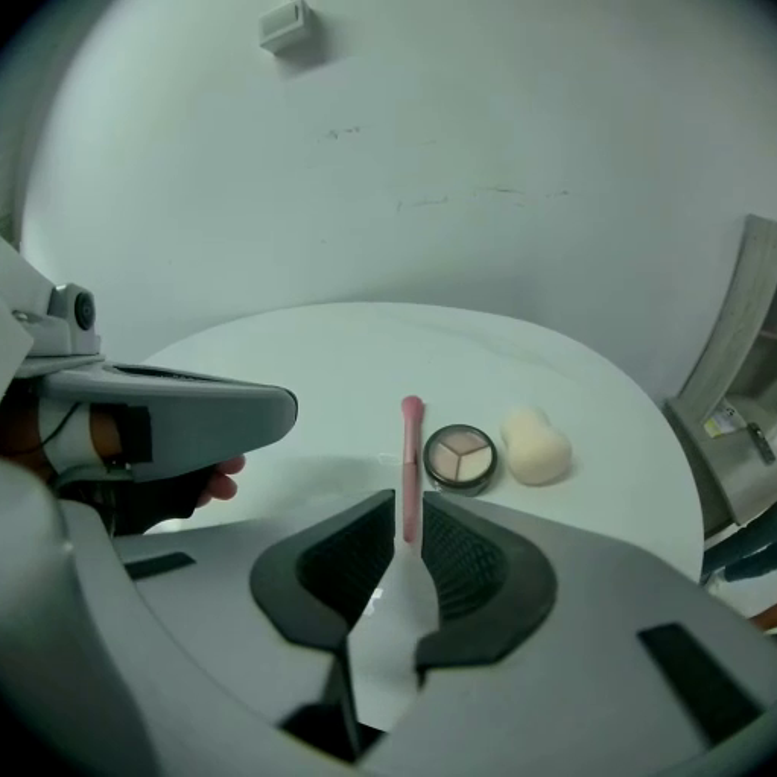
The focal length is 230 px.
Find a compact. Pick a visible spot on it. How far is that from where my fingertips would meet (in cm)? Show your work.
Where the fingertips would meet: at (400, 489), depth ≈ 10.7 cm
Compact: at (463, 453), depth ≈ 14.6 cm
Forward = object depth - fingertip depth = 14.6 - 10.7 = 3.9 cm
Right of the fingertips ≈ 3.9 cm
Down from the fingertips ≈ -0.5 cm
Distance = sqrt(forward^2 + right^2 + down^2) = sqrt(3.9^2 + 3.9^2 + (-0.5)^2) = 5.5 cm
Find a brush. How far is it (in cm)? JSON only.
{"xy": [411, 453], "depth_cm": 16.4}
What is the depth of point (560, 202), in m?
0.30
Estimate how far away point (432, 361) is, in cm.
25.9
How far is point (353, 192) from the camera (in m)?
0.33
